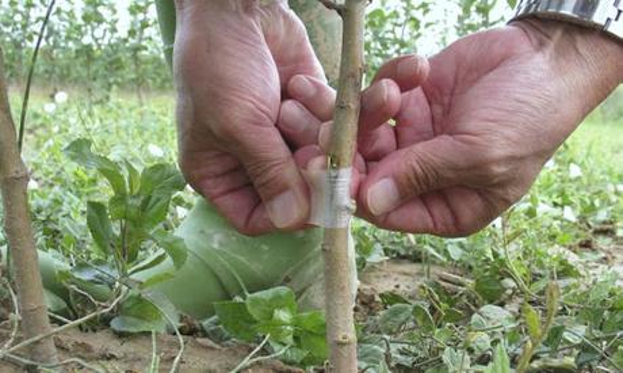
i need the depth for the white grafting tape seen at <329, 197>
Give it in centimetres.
70.7cm
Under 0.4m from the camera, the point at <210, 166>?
no
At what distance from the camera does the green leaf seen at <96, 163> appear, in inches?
32.0in
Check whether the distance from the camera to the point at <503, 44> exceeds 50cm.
yes
